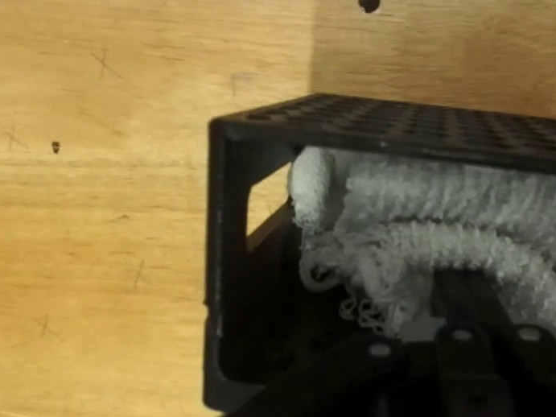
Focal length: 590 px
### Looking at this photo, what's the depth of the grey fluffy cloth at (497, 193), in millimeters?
168 millimeters

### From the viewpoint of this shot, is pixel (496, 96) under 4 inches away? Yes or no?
no

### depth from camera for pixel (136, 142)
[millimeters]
301 millimeters

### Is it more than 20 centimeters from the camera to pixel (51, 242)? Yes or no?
yes

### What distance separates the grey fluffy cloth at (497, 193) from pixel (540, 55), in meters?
0.106 meters

